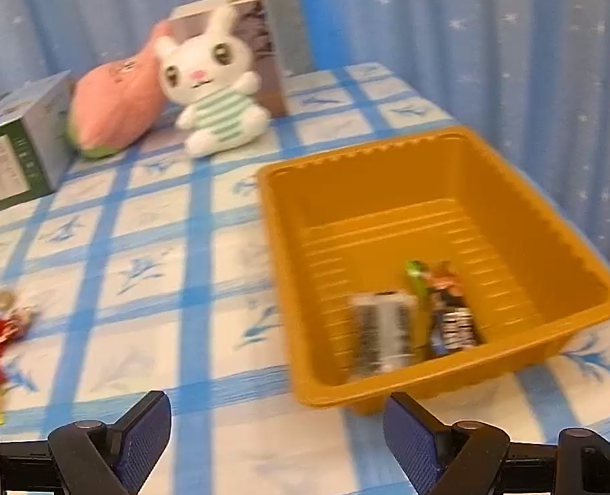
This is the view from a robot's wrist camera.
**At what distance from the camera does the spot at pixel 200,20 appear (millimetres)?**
Around 626mm.

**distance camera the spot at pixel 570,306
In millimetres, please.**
Around 314mm.

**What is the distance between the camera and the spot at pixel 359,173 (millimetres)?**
Around 471mm.

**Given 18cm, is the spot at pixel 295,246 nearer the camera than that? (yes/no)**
No.

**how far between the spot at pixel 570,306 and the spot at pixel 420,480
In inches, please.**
Around 10.6in.

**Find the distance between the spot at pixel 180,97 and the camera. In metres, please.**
Around 0.626m.

